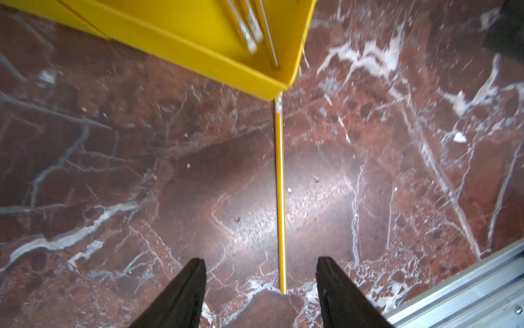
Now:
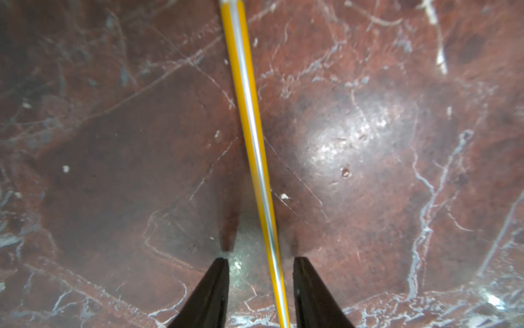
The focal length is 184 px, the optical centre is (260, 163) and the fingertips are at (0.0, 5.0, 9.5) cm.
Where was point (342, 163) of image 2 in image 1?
[315, 175]
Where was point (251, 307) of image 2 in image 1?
[262, 271]
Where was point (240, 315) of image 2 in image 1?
[255, 279]
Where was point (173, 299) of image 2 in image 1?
[214, 261]
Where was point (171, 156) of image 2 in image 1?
[241, 164]
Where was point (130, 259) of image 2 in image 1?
[198, 225]
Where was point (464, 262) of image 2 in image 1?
[378, 238]
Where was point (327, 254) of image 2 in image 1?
[309, 228]
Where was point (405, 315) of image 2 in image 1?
[355, 282]
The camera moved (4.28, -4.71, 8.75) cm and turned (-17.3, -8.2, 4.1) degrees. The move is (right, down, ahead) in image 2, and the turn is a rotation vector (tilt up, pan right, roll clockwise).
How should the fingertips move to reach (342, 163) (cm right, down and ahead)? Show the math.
Match in image 1: (315, 175)
Lens distortion: small
Without the rotation = (315, 175) rotated by (17.3, 8.2, -4.1) degrees = (346, 112)
Parallax in y = 112 - 163 = -51 px
Pixels from centre = 112 - 163 = -51 px
Depth = (focal length * move down - pixels from centre * move ahead) / parallax = (184 * (-4.71) - (-51) * 8.75) / (-51) = (-866.64 - (-446.25)) / (-51) = -420.39 / (-51) = 8.2 cm
Right of the camera = (x - centre x) * depth / focal length = (342 - 260) * 8.2 / 184 = 3.7 cm
Down from the camera = (y - centre y) * depth / focal length = (163 - 163) * 8.2 / 184 = 0.0 cm
Offset = (right, down, depth) - fingertips = (3.7, 0.0, 8.2) - (0.0, 5.0, 9.5) = (3.7, -5.0, -1.3) cm
Would the fingertips close on that exact spot? no
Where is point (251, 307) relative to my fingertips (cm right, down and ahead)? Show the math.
Match in image 1: (262, 271)
Lens distortion: small
Without the rotation = (262, 271) rotated by (17.3, 8.2, -4.1) degrees = (292, 205)
Parallax in y = 205 - 307 = -102 px
Pixels from centre = 205 - 163 = 42 px
Depth = (focal length * move down - pixels from centre * move ahead) / parallax = (184 * (-4.71) - 42 * 8.75) / (-102) = (-866.64 - 367.5) / (-102) = -1234.14 / (-102) = 12.1 cm
Right of the camera ≈ -0.6 cm
Down from the camera ≈ 8.9 cm
Offset = (right, down, depth) - fingertips = (-0.6, 8.9, 12.1) - (0.0, 5.0, 9.5) = (-0.6, 3.9, 2.6) cm
Would the fingertips close on that exact spot? no
